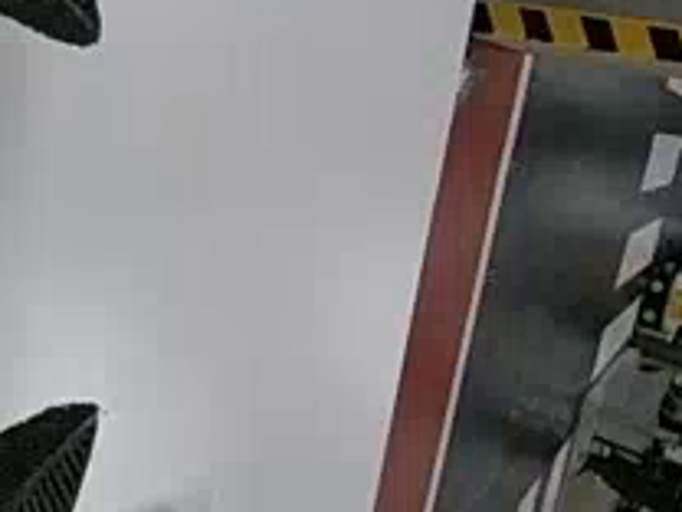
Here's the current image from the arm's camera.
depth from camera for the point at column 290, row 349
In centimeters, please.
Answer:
I'd estimate 45.6 centimeters.
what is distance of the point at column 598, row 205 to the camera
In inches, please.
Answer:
193.5 inches or so.
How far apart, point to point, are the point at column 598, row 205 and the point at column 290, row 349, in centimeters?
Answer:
I'd say 484.7 centimeters.
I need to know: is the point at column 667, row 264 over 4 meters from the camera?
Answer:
Yes.
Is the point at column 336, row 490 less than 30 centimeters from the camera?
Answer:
No.
